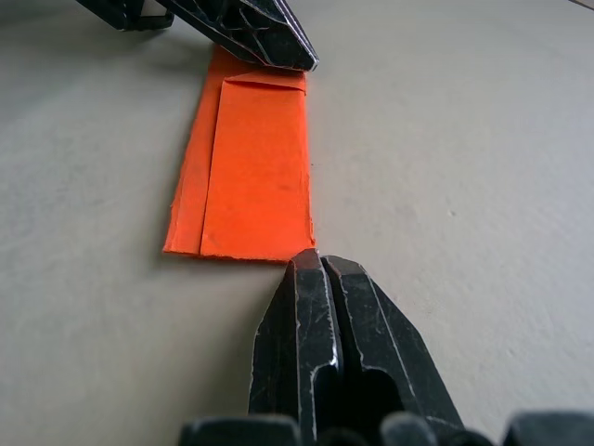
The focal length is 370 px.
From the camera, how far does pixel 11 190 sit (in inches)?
4.53

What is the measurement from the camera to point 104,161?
0.12 meters

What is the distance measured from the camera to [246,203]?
0.11 metres

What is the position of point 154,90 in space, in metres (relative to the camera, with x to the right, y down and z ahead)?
(-0.059, -0.053, 0.149)

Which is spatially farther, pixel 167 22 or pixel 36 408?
pixel 167 22

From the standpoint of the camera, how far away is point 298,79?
151 millimetres

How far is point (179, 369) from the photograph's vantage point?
0.285 feet

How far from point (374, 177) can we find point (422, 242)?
30 millimetres

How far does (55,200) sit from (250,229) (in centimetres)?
6.5

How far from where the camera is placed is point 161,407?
0.08 meters

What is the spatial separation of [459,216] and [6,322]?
0.13 metres

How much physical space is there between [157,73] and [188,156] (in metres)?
0.06

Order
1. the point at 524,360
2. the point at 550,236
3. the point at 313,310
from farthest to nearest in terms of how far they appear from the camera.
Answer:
the point at 550,236, the point at 524,360, the point at 313,310

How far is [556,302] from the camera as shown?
103 mm

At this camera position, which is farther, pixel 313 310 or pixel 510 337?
pixel 510 337

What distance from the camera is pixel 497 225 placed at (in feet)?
0.39

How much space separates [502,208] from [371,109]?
0.06 metres

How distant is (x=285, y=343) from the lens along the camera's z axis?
0.208 ft

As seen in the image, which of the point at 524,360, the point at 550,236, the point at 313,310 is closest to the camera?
the point at 313,310

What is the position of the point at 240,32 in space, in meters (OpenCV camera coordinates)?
(-0.021, -0.069, 0.134)

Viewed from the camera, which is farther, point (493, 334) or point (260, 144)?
point (260, 144)

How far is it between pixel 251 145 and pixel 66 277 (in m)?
0.07

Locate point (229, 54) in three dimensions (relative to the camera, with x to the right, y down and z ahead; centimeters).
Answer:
(-3.0, -7.2, 15.7)
